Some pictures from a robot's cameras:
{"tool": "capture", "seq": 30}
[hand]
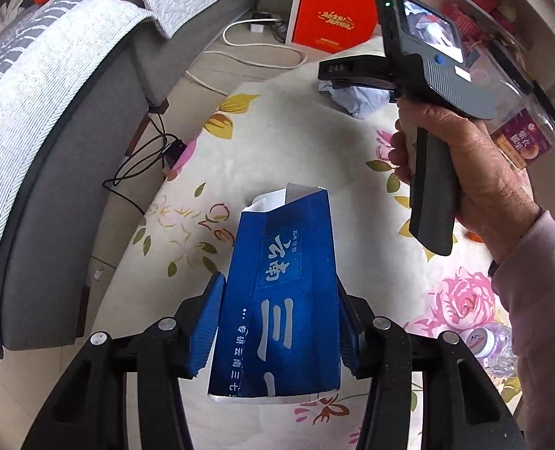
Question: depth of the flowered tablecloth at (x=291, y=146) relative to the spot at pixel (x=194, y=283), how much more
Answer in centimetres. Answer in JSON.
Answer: {"answer_cm": 5.0}

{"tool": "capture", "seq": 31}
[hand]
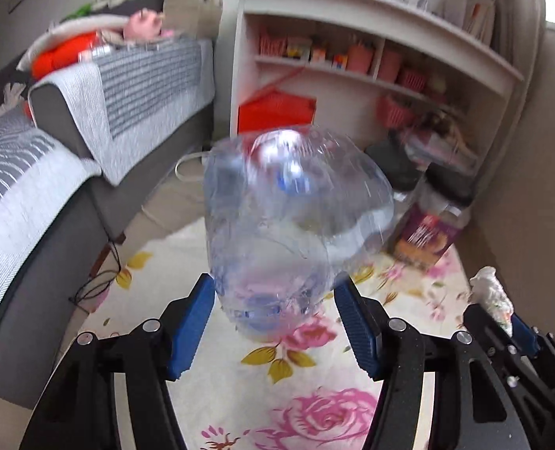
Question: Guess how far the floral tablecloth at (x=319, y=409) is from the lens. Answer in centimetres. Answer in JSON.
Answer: {"answer_cm": 21.5}

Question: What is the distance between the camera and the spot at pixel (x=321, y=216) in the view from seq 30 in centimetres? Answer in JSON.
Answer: {"answer_cm": 12.1}

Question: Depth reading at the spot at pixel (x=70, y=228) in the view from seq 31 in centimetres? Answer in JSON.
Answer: {"answer_cm": 40.7}

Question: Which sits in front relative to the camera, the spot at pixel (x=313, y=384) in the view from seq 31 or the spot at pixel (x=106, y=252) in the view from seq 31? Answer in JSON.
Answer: {"answer": "spot at pixel (x=313, y=384) in the view from seq 31"}

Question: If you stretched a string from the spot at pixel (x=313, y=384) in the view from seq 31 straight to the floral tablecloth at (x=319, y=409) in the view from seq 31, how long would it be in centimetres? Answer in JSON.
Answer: {"answer_cm": 3.3}

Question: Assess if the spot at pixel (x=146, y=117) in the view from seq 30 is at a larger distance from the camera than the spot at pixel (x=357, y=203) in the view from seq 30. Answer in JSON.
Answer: {"answer": true}

